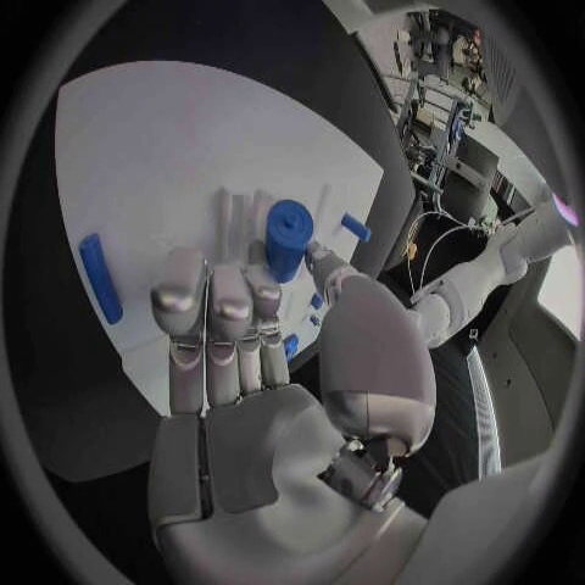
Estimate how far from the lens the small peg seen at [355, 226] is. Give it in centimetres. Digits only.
20.1
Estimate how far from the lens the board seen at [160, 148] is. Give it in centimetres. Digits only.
6.4
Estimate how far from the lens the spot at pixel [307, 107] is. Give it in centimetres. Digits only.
10.6
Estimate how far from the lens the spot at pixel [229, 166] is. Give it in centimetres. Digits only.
9.9
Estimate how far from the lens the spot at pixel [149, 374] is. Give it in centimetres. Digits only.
13.3
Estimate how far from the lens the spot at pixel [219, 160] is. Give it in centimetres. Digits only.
9.2
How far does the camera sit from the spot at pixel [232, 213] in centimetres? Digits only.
11.4
